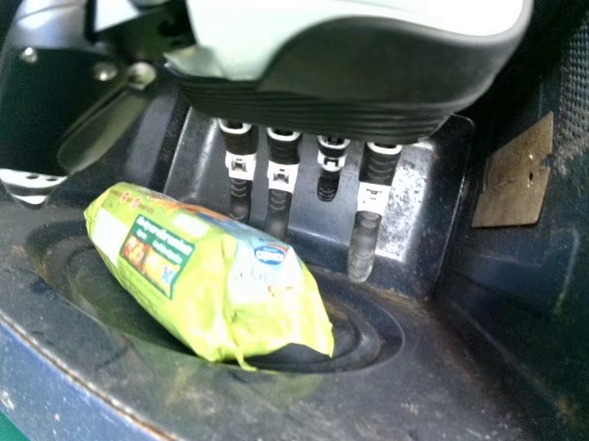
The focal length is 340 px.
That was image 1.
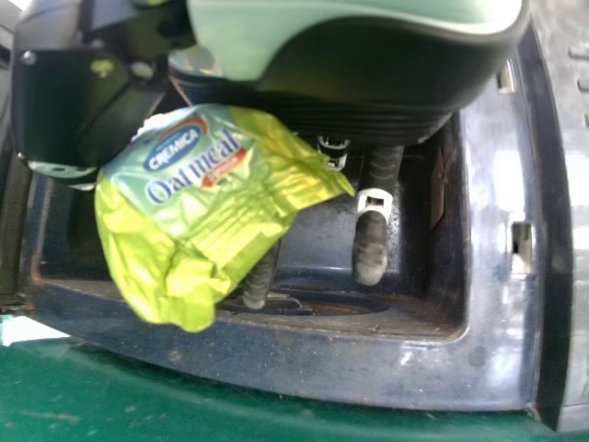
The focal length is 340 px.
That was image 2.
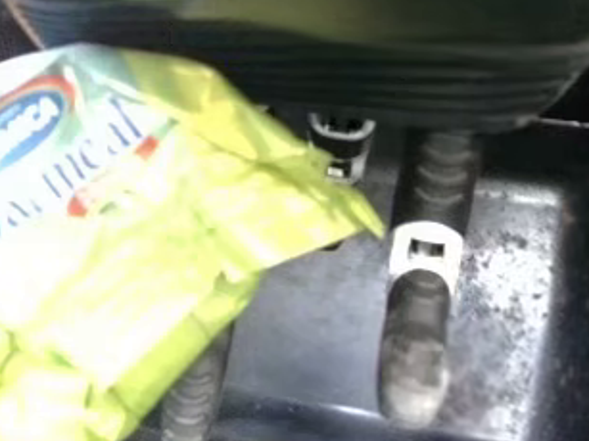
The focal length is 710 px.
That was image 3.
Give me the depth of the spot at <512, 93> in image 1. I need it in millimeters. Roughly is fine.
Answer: Approximately 223 millimetres.
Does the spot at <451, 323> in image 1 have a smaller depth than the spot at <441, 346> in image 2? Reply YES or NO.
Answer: NO.
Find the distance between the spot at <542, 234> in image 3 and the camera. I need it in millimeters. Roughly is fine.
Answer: Approximately 352 millimetres.
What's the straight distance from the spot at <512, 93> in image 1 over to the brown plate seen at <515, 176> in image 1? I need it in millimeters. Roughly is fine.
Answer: Approximately 74 millimetres.
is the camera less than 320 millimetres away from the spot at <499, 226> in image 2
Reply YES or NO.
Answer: YES.
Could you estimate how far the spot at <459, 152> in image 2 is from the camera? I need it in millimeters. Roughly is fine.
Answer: Approximately 154 millimetres.
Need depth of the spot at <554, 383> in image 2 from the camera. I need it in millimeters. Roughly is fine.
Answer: Approximately 114 millimetres.
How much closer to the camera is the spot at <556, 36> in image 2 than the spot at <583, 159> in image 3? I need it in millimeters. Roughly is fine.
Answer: 210 millimetres.
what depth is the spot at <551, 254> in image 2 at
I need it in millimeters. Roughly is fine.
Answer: Approximately 127 millimetres.
